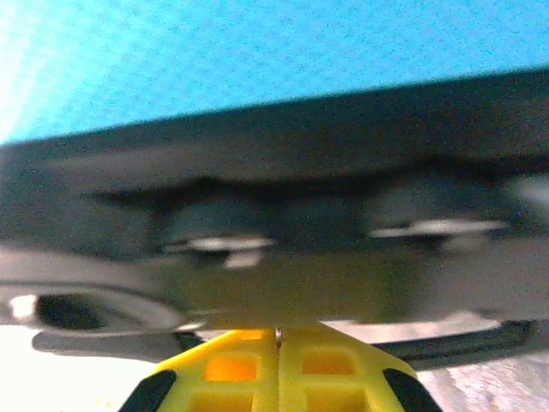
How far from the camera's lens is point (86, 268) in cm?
4.8

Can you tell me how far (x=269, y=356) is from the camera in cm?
6.9

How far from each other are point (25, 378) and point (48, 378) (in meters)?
0.014

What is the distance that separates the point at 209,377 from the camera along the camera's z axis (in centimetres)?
6.8

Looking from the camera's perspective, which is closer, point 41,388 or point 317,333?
point 317,333

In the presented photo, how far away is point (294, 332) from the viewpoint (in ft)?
0.265

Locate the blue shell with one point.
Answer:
[257, 51]

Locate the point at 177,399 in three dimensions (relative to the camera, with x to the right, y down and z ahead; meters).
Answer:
(-0.016, 0.032, 0.055)

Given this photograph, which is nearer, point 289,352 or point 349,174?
point 349,174

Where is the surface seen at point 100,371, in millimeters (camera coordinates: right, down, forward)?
(-96, 90, 182)

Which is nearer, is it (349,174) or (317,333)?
(349,174)

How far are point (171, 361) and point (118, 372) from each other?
0.466 feet

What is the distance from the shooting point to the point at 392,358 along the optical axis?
0.067 m

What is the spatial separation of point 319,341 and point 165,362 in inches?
1.29

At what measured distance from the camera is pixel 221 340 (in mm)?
76

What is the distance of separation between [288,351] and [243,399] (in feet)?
0.049

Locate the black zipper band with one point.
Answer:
(283,172)

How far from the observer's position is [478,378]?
15.0 cm

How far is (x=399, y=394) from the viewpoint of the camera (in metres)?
0.056
